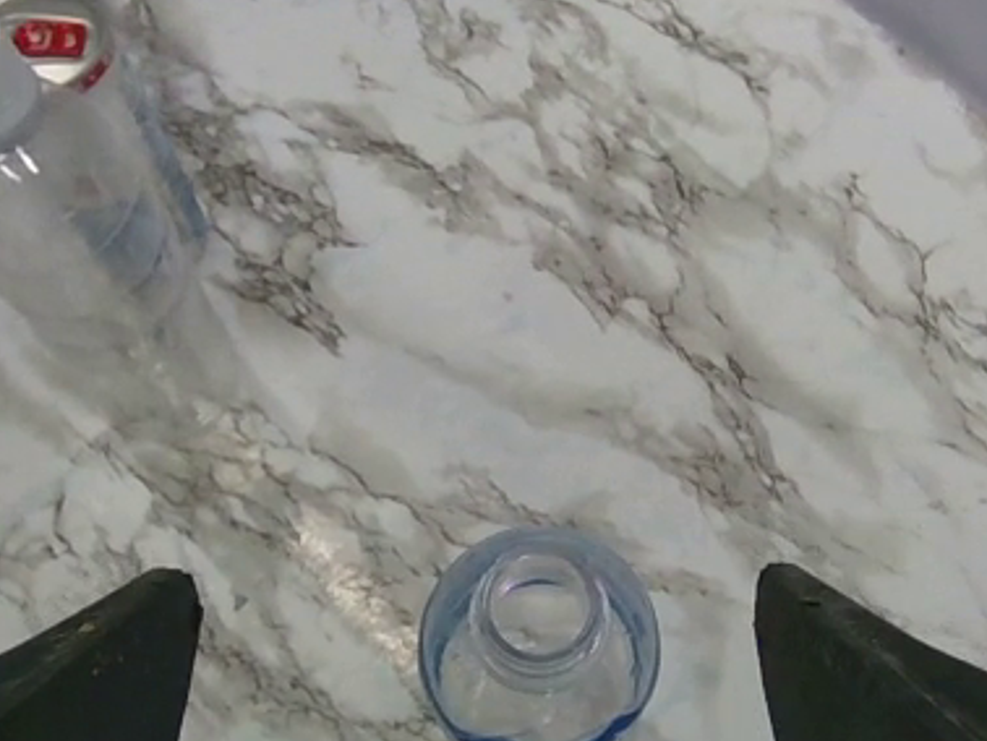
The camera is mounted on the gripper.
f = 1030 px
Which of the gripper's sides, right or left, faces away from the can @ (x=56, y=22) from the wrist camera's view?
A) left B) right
B
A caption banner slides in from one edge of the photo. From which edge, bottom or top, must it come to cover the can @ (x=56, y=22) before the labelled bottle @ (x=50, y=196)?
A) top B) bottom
A
